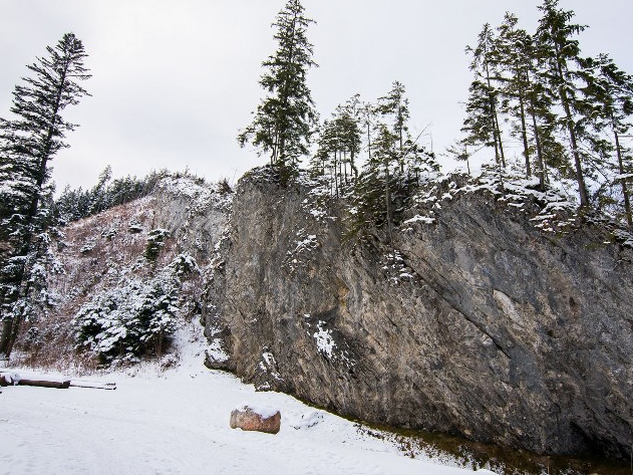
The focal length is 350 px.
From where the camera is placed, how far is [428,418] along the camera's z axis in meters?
14.4

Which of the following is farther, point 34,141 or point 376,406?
point 34,141

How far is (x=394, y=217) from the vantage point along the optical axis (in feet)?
57.3

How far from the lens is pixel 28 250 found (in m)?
26.0

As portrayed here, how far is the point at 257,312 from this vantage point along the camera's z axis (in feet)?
74.4

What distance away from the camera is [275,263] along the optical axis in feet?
74.0

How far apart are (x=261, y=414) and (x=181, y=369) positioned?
1206cm

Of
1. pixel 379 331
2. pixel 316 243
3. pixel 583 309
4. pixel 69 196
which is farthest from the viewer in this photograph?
pixel 69 196

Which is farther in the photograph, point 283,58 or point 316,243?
point 283,58

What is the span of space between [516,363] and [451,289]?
358 cm

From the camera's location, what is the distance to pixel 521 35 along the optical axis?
1609cm

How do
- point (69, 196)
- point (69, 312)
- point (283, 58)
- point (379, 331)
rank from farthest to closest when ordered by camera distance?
point (69, 196) → point (69, 312) → point (283, 58) → point (379, 331)

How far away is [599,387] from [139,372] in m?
24.8

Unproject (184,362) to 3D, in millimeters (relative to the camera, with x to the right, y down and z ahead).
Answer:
(-8740, 8419, 25031)

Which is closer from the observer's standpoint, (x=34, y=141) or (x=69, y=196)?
(x=34, y=141)

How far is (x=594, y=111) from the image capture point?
44.0ft

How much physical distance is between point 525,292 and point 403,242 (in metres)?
5.68

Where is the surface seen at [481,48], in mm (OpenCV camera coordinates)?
(9563, -10913, 18617)

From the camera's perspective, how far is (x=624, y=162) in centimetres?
1680

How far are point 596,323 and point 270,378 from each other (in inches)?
641

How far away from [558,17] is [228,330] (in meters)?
25.4

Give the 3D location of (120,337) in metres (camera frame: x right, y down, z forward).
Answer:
(-13.17, 6.87, 25.90)

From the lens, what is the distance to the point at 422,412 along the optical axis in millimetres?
14580
